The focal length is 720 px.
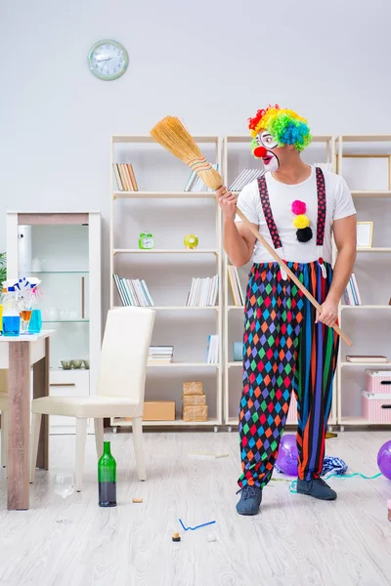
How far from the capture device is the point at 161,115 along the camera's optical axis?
16.2 ft

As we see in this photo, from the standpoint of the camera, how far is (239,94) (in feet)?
16.2

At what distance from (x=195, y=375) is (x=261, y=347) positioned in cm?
220

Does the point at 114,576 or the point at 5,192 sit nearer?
the point at 114,576

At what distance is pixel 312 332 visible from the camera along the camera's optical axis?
110 inches

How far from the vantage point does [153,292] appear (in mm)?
4926

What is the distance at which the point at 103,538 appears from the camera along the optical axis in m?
2.39

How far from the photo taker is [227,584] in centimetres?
197

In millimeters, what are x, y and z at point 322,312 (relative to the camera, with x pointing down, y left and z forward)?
(71, -470, 2689)

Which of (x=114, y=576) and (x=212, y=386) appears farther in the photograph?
(x=212, y=386)

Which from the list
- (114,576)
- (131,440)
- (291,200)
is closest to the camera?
(114,576)

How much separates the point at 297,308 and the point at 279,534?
83cm

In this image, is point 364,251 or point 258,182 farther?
point 364,251

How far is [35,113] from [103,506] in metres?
3.04

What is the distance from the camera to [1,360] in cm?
277

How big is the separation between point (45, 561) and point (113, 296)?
284cm

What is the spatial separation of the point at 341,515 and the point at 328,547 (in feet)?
1.29

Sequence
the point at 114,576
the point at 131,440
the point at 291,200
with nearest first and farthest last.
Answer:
1. the point at 114,576
2. the point at 291,200
3. the point at 131,440

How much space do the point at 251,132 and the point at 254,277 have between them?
58 cm

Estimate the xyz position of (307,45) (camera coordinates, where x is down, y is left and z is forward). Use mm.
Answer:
(-1698, -767, 4965)

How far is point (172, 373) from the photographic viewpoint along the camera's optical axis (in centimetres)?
491

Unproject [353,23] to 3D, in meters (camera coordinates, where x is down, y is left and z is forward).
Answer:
(-1.84, -1.08, 4.96)

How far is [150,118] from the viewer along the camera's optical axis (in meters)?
4.93
